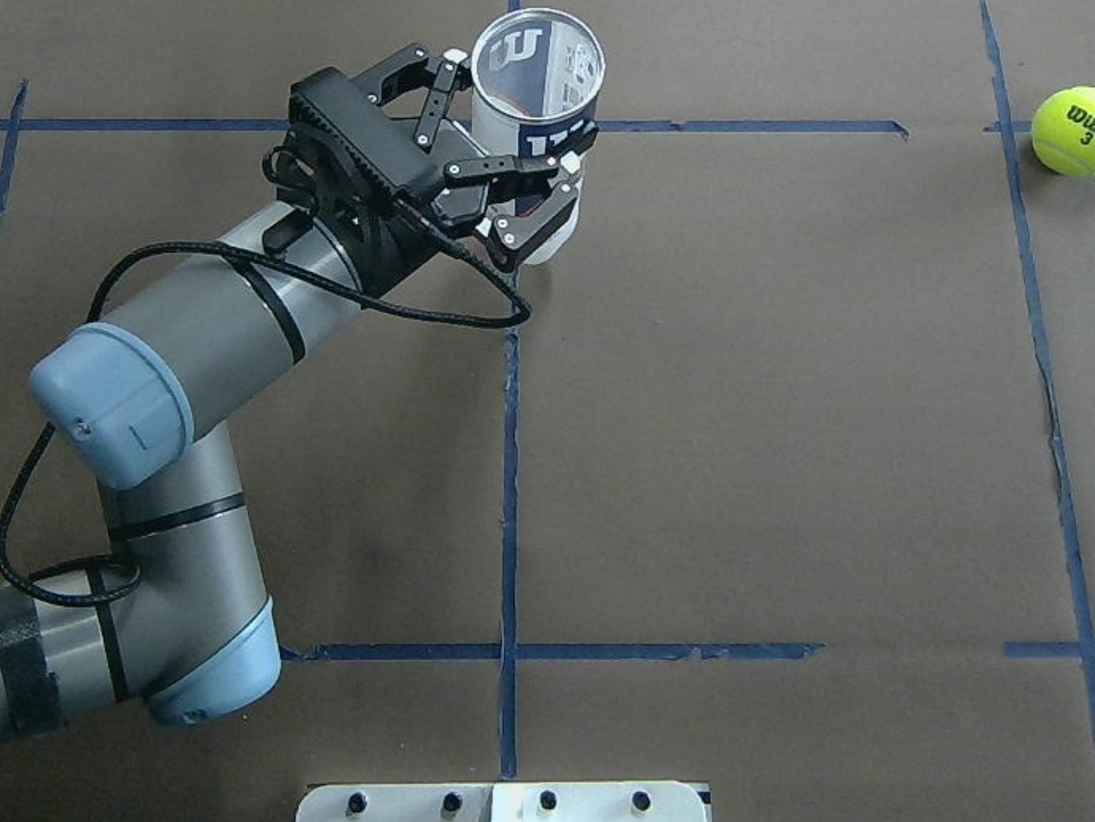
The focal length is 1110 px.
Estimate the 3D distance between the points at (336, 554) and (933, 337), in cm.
46.7
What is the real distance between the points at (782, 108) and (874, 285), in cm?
16.2
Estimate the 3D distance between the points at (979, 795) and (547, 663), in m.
0.295
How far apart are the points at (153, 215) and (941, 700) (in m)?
0.670
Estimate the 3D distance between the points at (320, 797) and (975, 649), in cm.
44.8
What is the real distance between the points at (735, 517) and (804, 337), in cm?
14.6
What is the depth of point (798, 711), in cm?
74.2
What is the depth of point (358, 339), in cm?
83.4
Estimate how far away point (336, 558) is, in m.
0.776
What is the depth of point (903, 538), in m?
0.788
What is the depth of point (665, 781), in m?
0.718
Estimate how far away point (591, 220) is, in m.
0.866
